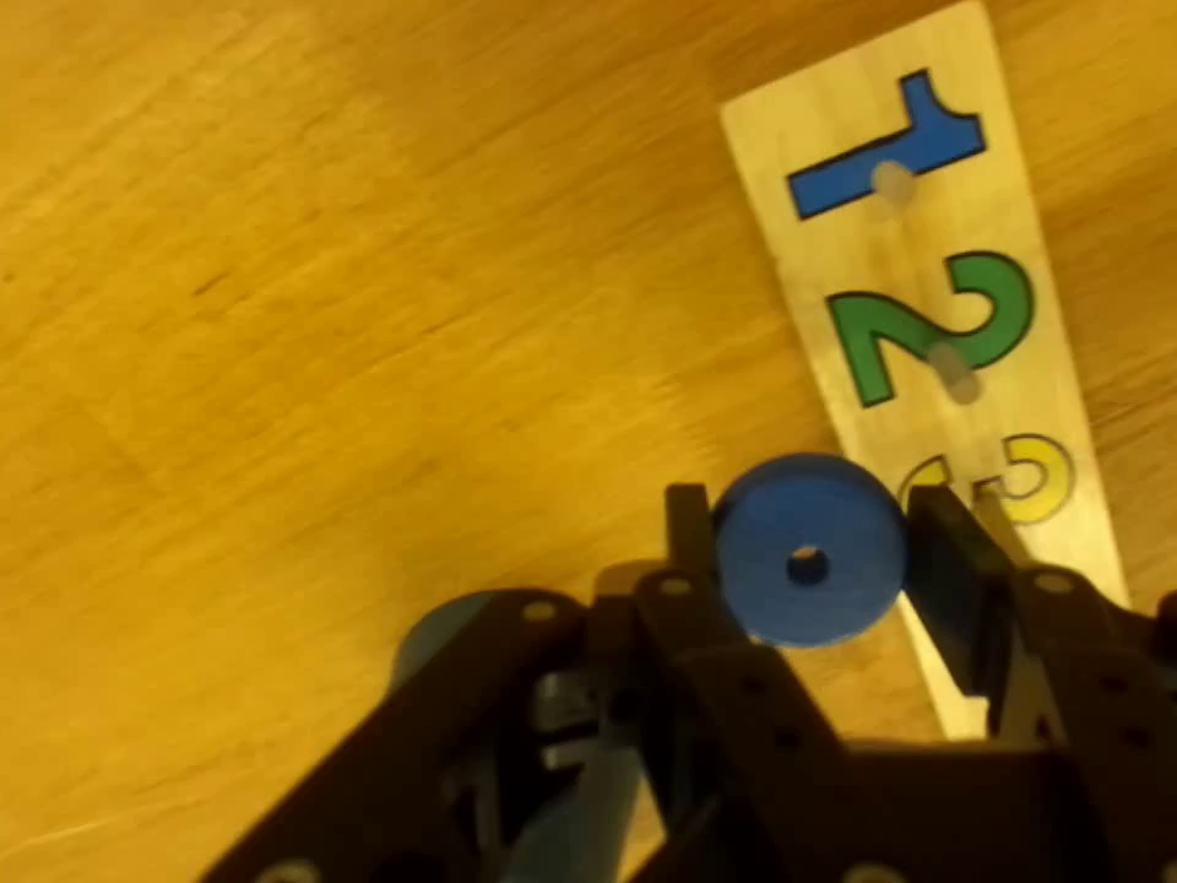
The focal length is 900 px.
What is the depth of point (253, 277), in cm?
21.1
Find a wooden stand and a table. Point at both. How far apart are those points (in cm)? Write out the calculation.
Wooden stand: at (916, 283), depth ≈ 20.2 cm
Table: at (302, 428), depth ≈ 22.7 cm
Offset across the image ≈ 15.1 cm
Depth offset = 22.7 - 20.2 = 2.5 cm
Straight-line distance = √(offset across the image² + depth offset²) = √(15.1² + 2.5²) = 15.3 cm
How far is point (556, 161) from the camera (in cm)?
19.6
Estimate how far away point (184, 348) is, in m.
0.219
